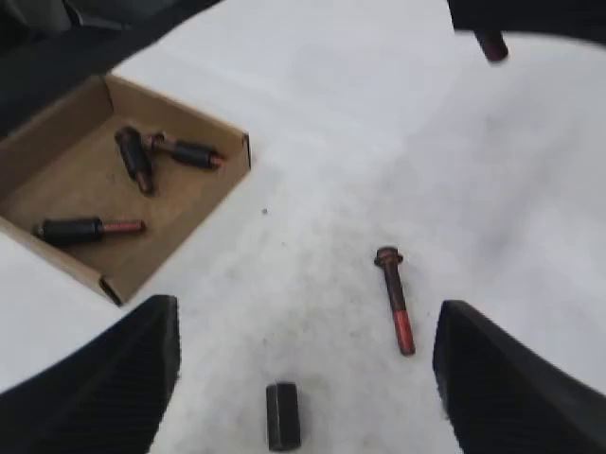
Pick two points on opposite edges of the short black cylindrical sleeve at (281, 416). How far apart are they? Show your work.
Actual size ≈ 1.8 cm
Endpoints: (267, 417), (299, 416)
Size in pixels = √((299 − 267)² + (417 − 416)²) = 32 px
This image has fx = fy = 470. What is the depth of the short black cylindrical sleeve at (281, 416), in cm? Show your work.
Distance from the camera = focal length × actual size / size in pixels = 470 × 1.8 / 32 = 26.4 cm
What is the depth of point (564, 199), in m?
0.361
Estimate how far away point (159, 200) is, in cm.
36.3
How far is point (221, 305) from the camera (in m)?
0.309
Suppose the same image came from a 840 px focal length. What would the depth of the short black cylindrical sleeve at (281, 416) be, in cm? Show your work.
Distance from the camera = focal length × actual size / size in pixels = 840 × 1.8 / 32 = 47.2 cm
